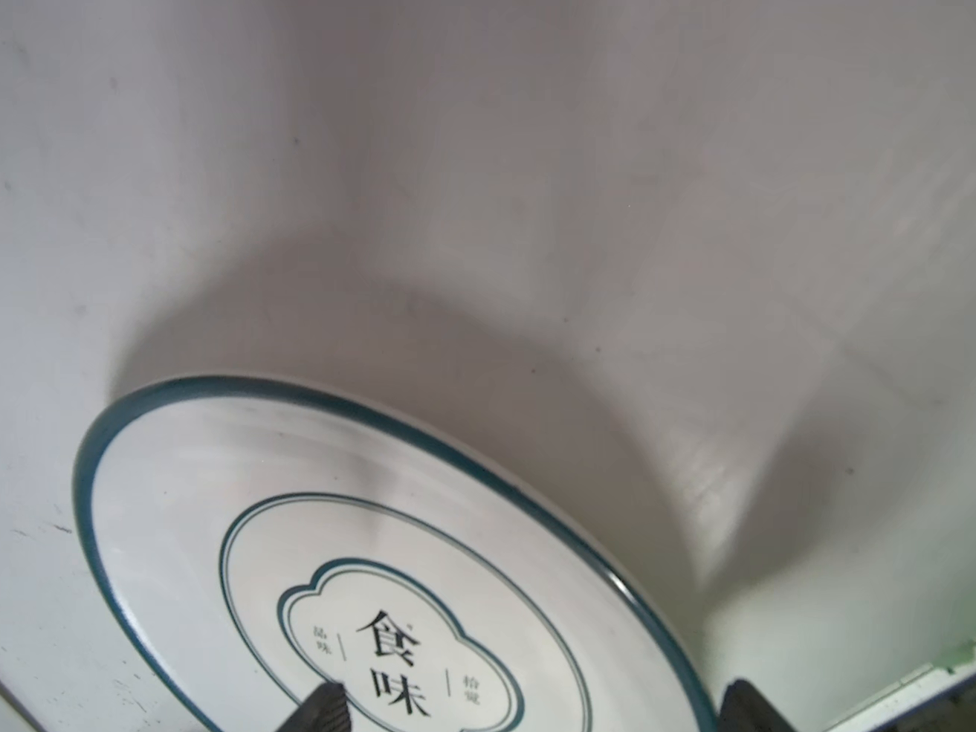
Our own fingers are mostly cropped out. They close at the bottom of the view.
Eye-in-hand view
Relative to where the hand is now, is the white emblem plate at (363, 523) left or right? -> I'd say left.
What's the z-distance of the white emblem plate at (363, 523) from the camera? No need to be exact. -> 5 inches or so.
